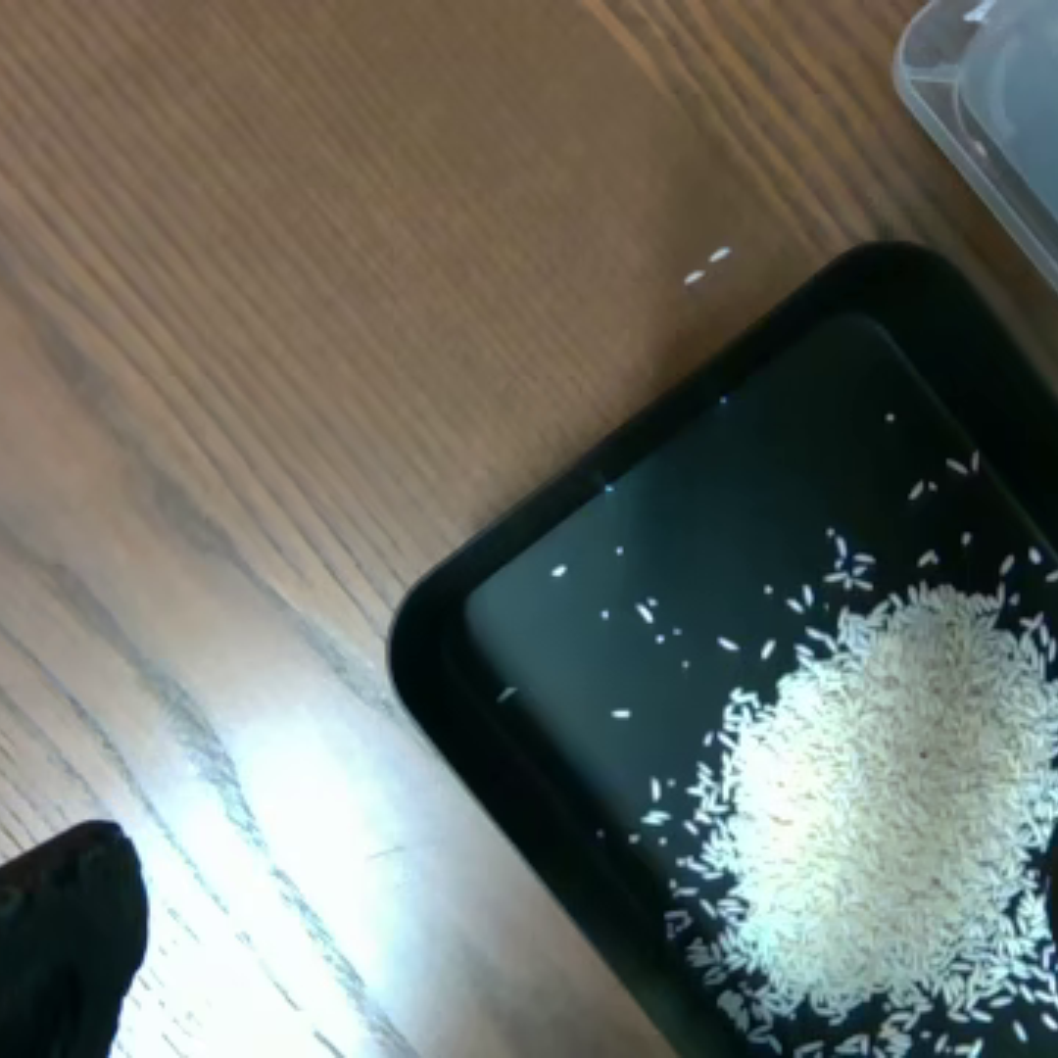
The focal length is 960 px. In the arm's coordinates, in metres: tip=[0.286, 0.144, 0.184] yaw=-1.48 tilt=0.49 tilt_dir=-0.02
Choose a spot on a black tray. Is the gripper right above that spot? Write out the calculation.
Black tray: pixel (880, 383)
Where the gripper would land: (547, 666)
Error right in the picture ≈ 0.100 m
Error up in the picture ≈ 0.086 m
Picture right, in the arm's axes = (cos(yaw), sin(yaw)) = (cos(-1.48), sin(-1.48)) = (0.091, -0.996)
Picture up, in the arm's axes = (-sin(yaw), cos(yaw)) = (0.996, 0.091)
Move = error right · picture right + error up · picture up = 0.100 · (0.091, -0.996) + 0.086 · (0.996, 0.091) = (0.095, -0.092) m
New position = tip + move = (0.286, 0.144) + (0.095, -0.092) = (0.381, 0.052) m
Length of the move = √(0.095² + (-0.092)²) = 0.132 m
Lined up (within 0.02 m)? 0.132 ≥ 0.02, so no
